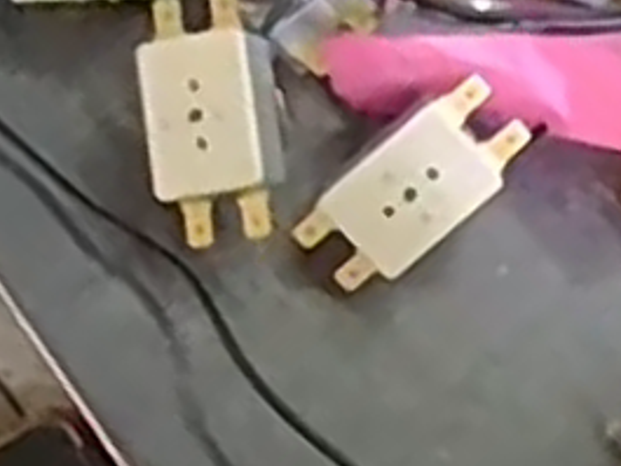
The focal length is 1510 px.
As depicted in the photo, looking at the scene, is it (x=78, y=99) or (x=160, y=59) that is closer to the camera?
(x=160, y=59)

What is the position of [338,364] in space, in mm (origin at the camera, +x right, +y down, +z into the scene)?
(7, 33, 380)

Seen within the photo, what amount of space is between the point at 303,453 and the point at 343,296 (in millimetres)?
41

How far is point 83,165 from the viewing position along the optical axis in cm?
39.9

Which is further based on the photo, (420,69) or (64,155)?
(64,155)

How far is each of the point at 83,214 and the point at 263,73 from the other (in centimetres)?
6.4

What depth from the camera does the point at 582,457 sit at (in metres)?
0.366

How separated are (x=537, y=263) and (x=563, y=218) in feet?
0.045

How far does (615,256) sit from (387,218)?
0.062 m

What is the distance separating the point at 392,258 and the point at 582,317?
5.2 centimetres

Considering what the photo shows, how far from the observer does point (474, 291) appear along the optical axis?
38.4cm

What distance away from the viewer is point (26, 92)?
418mm

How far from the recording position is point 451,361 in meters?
0.378

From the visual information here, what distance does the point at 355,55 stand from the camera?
37.1cm

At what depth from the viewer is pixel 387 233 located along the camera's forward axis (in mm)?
369

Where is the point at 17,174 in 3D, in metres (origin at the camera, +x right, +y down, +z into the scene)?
(-0.076, -0.015, 0.409)

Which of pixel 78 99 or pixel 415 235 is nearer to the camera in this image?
pixel 415 235

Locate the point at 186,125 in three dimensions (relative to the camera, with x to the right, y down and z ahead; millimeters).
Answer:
(-29, -25, 364)

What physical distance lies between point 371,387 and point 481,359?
0.029 metres

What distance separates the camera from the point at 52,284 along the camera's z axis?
0.397m

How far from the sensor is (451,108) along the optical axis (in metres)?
0.362
